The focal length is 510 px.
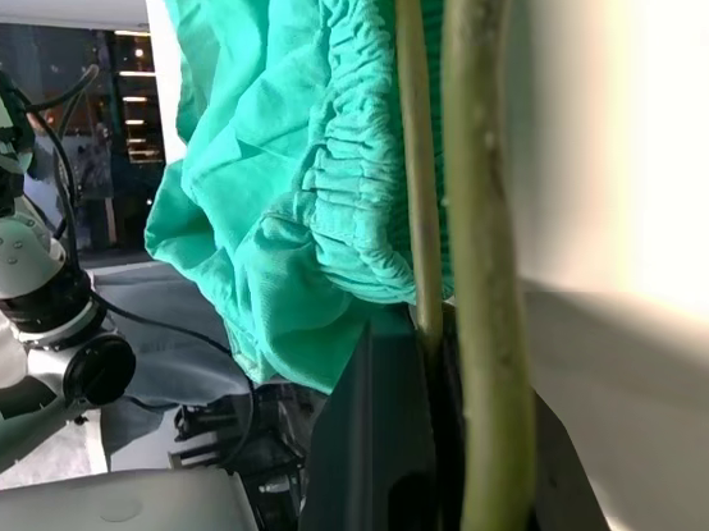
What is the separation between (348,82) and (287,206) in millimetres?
27

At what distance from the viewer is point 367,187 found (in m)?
0.080

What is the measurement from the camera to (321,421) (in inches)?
2.70

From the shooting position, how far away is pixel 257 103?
0.121 meters

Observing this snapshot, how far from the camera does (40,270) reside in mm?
378

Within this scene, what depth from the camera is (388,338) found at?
71 millimetres

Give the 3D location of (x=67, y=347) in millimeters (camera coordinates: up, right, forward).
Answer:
(-66, -229, 410)

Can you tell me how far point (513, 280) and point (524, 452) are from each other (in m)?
0.021

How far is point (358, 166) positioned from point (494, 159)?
0.082 feet

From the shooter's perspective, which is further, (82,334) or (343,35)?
(82,334)

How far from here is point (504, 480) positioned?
61 mm

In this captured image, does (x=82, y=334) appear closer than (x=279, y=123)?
No

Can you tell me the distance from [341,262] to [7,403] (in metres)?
0.398

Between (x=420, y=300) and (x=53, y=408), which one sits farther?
(x=53, y=408)

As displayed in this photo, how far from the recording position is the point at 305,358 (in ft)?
0.333

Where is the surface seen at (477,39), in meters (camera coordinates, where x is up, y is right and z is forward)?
(0.027, 0.015, 0.061)

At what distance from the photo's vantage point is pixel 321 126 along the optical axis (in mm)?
90

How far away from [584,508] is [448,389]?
0.072ft

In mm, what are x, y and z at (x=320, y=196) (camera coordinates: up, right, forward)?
(12, -6, 88)

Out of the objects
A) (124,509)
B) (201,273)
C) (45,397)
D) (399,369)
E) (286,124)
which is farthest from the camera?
(45,397)

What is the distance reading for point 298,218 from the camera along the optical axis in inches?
3.79

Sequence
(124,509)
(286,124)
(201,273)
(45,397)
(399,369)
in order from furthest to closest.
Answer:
(45,397), (124,509), (201,273), (286,124), (399,369)

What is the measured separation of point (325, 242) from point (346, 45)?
1.28 inches
